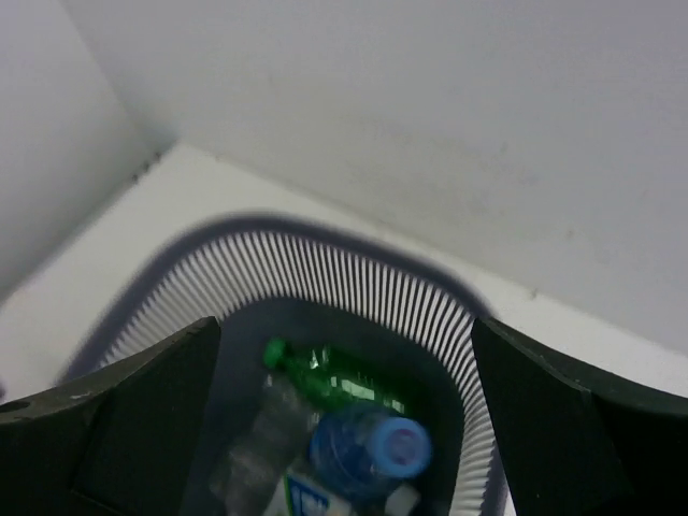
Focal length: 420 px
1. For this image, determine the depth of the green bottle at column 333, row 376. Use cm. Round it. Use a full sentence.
From the viewpoint of this photo, the green bottle at column 333, row 376 is 41 centimeters away.
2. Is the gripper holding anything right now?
No, the dark fingers are spread apart and nothing is between their tips that they appear to be gripping.
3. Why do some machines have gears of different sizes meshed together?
Meshing gears of different sizes changes the speed and turning force passed from one shaft to another.
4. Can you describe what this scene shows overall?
The camera looks down at a dark bin or basket with ribbed sides, standing near plain pale walls. Inside are several items, including a green bottle, a blue bottle-like object and a clear, see-through item. Two dark gripper fingers reach in from the lower left and right.
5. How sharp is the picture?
It is rather soft and blurry, especially toward the items in the container.
